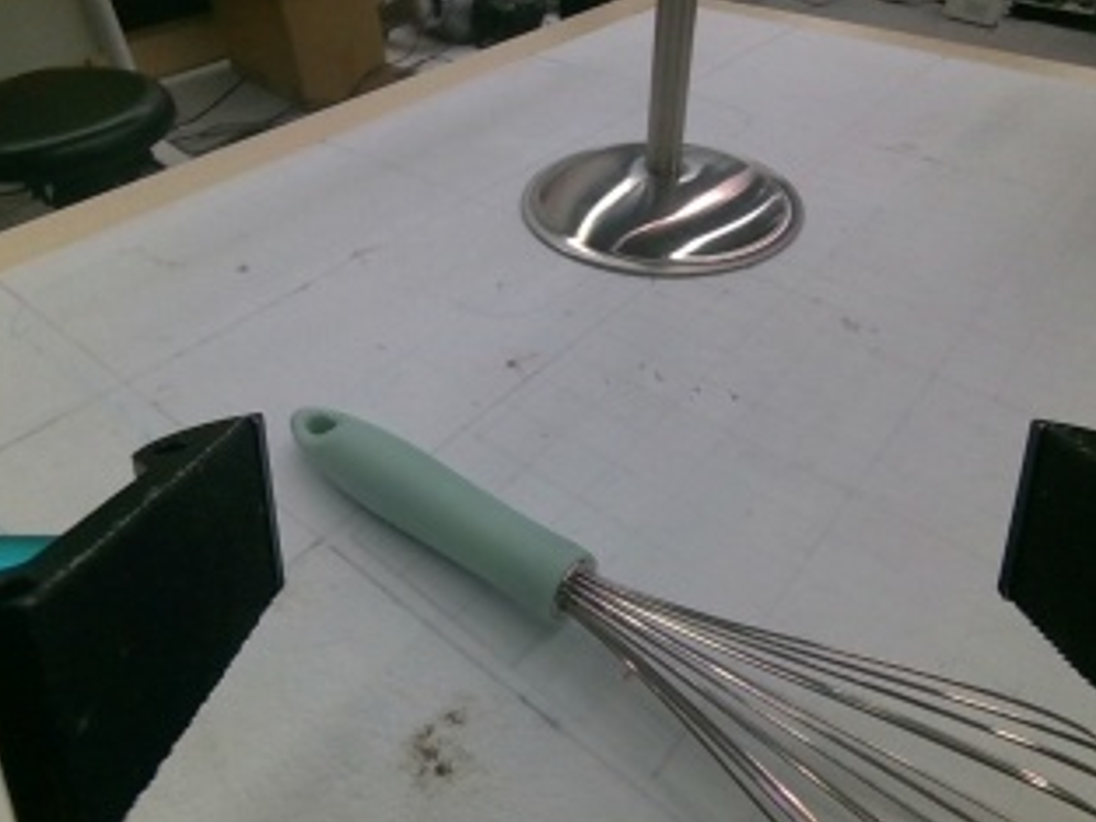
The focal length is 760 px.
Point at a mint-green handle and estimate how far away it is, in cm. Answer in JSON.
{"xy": [369, 463], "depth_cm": 24.2}
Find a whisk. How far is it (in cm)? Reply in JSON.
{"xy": [856, 739], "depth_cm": 19.3}
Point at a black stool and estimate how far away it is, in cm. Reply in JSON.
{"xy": [54, 131], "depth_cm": 100.6}
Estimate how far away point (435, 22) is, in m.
2.347
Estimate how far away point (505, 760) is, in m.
0.191
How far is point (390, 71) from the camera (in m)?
2.234
